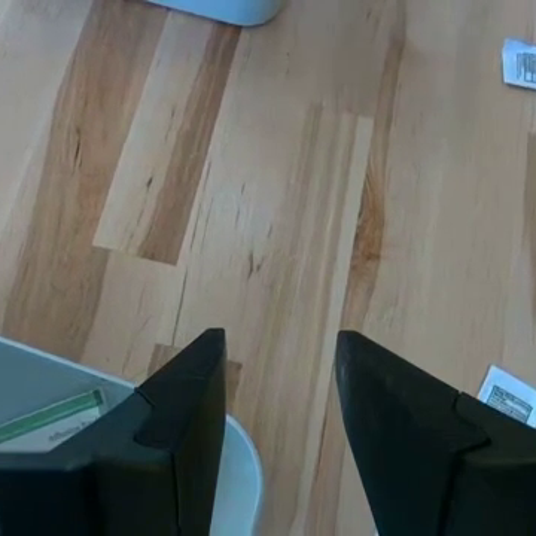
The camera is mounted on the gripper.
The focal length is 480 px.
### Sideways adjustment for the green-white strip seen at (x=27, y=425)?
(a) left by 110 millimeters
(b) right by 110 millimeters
a

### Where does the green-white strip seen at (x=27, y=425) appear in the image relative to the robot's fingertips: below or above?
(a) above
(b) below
b

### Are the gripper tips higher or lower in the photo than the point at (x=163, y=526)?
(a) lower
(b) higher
b

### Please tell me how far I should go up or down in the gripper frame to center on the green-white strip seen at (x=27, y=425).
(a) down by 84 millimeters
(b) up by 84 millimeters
a

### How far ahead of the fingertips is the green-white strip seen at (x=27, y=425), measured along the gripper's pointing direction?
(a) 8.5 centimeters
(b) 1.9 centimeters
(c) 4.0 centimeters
a

